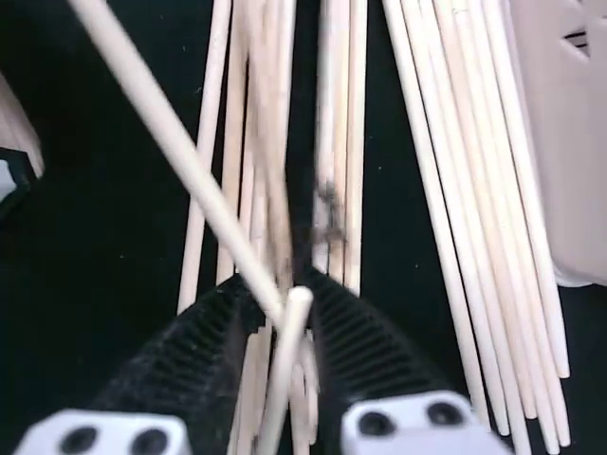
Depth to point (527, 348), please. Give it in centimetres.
16.2 centimetres
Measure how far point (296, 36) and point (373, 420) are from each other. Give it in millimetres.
123 millimetres
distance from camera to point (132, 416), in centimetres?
7.6 centimetres
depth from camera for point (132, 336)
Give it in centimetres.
14.9 centimetres
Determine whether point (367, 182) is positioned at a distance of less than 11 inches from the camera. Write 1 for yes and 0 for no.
1
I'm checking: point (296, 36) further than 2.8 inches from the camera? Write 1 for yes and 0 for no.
1
